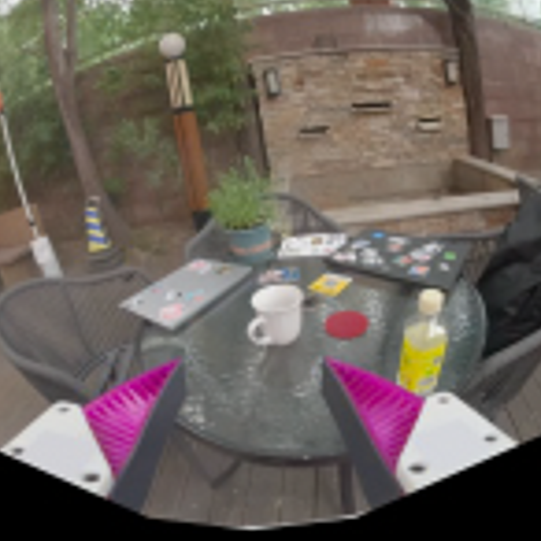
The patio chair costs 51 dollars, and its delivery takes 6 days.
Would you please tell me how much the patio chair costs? The patio chair costs 51 dollars.
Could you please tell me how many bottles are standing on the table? Just one
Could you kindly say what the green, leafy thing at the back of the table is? A potted plant
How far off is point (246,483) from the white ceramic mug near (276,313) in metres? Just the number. 1.13
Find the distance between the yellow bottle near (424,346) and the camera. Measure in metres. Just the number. 0.40
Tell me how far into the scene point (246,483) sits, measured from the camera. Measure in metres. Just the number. 1.23
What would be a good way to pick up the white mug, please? Upright, by its handle
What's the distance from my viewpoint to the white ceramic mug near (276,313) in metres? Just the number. 0.57
